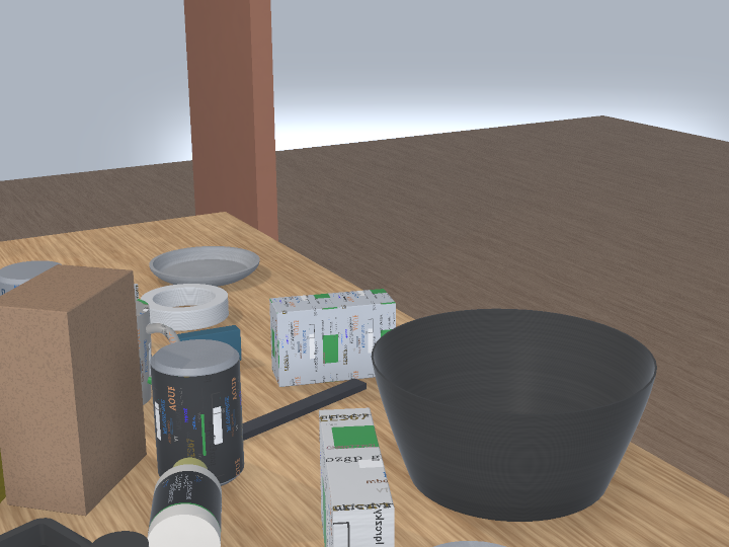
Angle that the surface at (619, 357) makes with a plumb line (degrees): 14
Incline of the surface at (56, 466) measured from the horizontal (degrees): 90
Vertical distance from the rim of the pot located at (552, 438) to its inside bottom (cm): 10
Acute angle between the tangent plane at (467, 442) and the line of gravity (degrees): 15
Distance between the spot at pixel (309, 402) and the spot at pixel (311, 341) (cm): 7
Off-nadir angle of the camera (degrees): 72
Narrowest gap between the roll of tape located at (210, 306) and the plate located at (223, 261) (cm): 4
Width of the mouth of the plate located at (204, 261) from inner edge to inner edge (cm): 14
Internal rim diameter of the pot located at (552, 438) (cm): 23
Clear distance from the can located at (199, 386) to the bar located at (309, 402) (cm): 1
